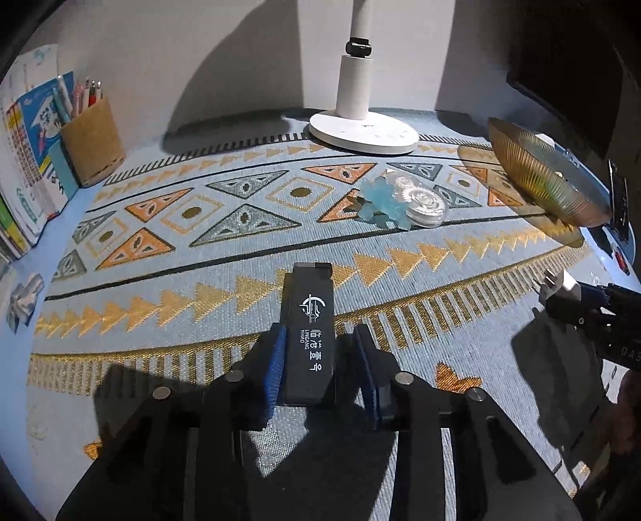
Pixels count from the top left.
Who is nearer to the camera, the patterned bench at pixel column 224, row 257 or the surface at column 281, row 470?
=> The surface at column 281, row 470
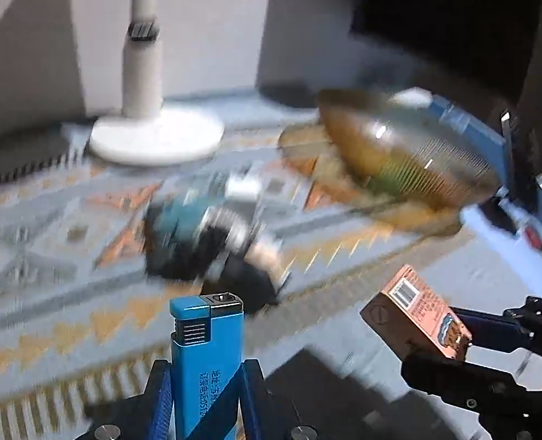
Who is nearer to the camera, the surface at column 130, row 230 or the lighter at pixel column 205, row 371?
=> The lighter at pixel column 205, row 371
